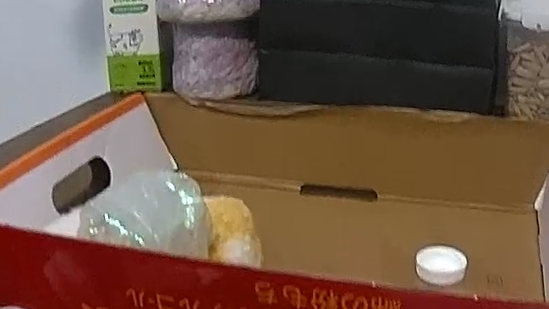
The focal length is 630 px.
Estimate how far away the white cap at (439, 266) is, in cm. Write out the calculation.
Real size ≈ 3.2 cm
Edges: (414, 266), (468, 266)
Size in pixels = 468 − 414 = 54 px
Depth = focal length × real size / size in pixels = 630 × 3.2 / 54 = 37.3 cm
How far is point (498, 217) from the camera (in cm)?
43.9
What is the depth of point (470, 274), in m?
0.370
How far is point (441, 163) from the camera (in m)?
0.447
